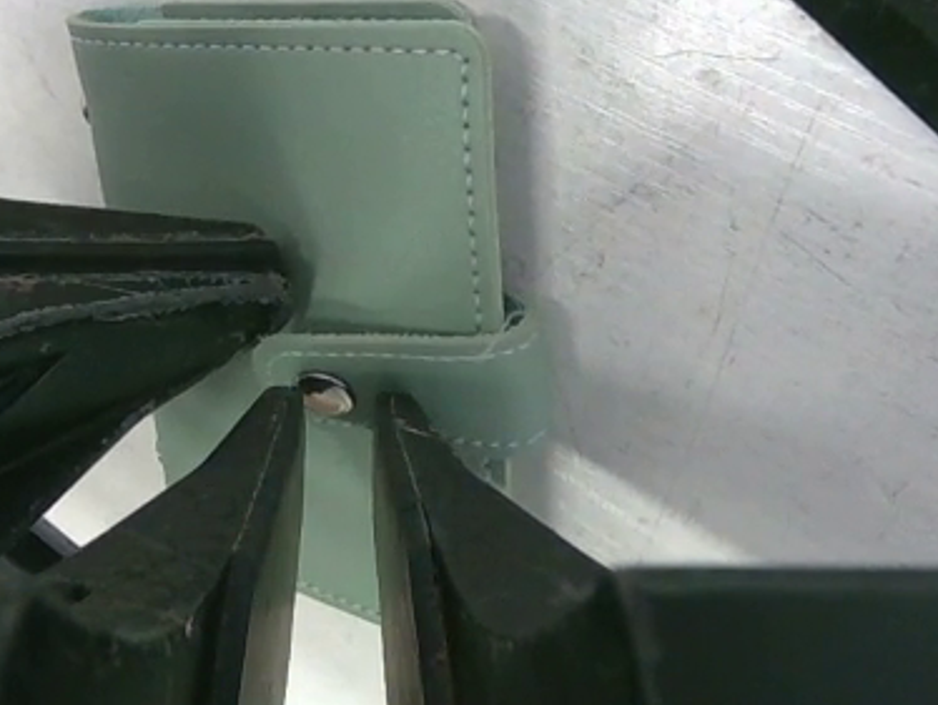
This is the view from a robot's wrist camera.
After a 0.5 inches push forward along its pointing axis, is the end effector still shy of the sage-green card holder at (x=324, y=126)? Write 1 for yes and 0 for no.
1

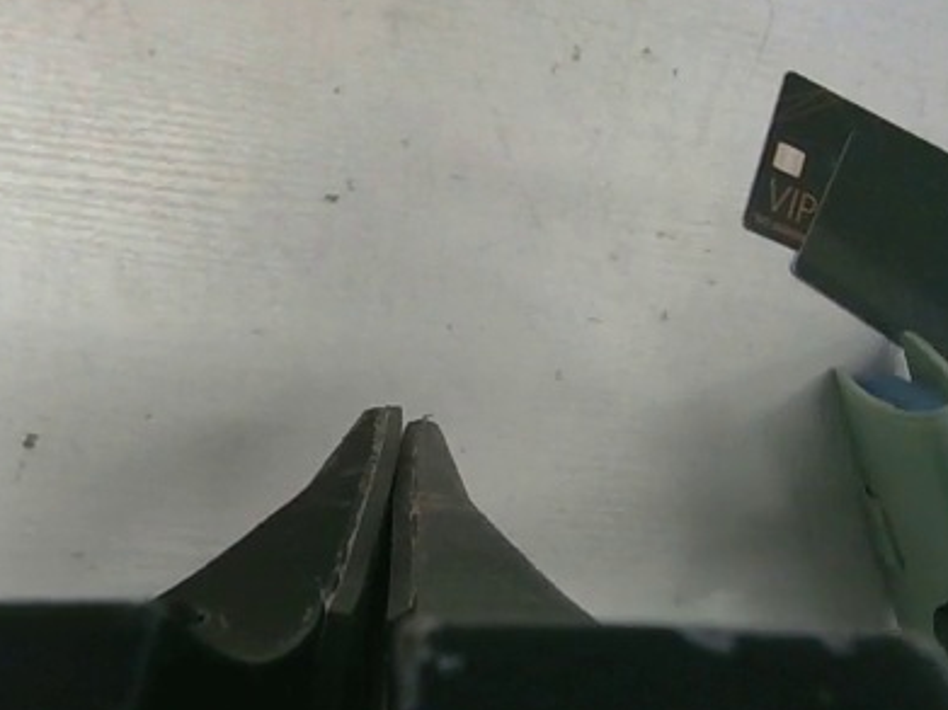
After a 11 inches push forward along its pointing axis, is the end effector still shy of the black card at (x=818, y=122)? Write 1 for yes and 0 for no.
0

